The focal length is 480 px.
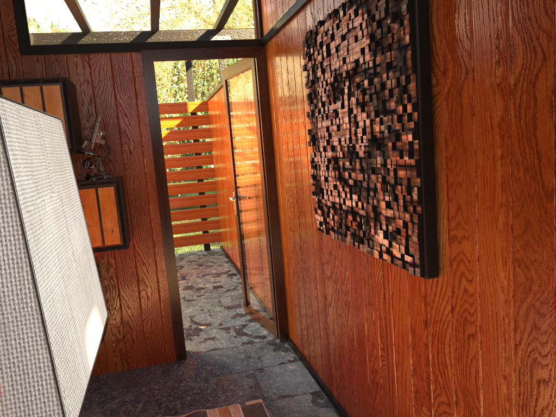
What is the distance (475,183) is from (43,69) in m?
2.48

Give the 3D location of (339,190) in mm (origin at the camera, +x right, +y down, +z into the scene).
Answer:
(242, -71, 1890)

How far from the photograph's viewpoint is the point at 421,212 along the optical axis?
1320 mm

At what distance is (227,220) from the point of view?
18.2 feet

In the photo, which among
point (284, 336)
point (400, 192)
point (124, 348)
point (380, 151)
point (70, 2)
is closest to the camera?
point (400, 192)

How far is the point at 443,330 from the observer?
1.38 metres

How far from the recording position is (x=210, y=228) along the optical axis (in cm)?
631

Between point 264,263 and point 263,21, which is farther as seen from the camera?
point 264,263

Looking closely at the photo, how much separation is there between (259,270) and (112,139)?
136 cm

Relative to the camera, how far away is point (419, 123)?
50.4 inches

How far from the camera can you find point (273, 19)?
2734 mm

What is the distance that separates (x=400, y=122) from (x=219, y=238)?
16.9 ft

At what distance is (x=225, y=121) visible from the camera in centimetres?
489

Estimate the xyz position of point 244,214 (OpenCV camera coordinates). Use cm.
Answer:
(-26, 4, 363)

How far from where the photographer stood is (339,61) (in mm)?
1707

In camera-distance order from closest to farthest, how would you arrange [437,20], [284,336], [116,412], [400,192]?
[437,20] → [400,192] → [116,412] → [284,336]

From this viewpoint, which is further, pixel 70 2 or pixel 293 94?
pixel 70 2

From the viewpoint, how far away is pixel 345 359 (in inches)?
87.0

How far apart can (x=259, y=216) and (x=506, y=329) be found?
233 cm

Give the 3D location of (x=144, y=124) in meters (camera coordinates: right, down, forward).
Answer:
(-0.80, -0.50, 2.88)

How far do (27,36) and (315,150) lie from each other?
181cm

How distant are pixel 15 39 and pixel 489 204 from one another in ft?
8.67

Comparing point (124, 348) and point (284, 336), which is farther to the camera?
point (284, 336)
